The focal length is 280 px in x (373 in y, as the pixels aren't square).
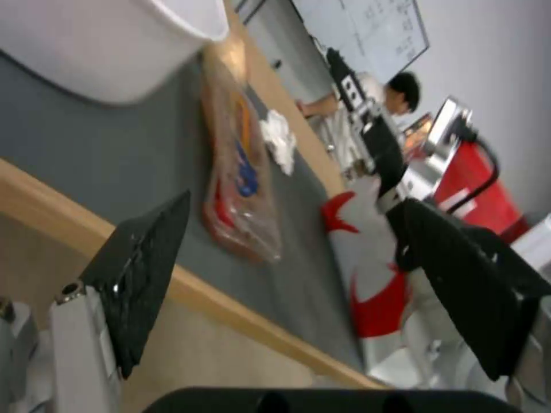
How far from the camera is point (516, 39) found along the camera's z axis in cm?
316.3

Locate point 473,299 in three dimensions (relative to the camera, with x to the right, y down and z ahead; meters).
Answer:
(0.063, 0.022, 0.088)

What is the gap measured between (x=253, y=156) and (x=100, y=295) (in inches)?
10.66

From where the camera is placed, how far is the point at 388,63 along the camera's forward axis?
3.206 meters

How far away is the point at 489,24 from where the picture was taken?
305.5 cm

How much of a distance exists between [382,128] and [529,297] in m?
0.238

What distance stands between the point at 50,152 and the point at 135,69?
72mm

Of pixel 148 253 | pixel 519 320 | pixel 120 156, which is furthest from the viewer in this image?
pixel 120 156

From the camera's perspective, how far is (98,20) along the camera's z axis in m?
0.167

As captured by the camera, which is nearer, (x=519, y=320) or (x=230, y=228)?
(x=519, y=320)

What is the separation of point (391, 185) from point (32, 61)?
0.301m

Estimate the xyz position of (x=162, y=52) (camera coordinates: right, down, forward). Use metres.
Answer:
(-0.084, -0.086, 0.206)

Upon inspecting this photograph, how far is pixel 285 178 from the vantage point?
513 mm

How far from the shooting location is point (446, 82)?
3.385 m

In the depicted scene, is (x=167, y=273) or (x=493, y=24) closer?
(x=167, y=273)

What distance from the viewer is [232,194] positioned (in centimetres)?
26.8

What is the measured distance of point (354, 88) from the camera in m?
0.305

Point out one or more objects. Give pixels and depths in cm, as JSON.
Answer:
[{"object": "crumpled tissue", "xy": [278, 140], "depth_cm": 48.8}]
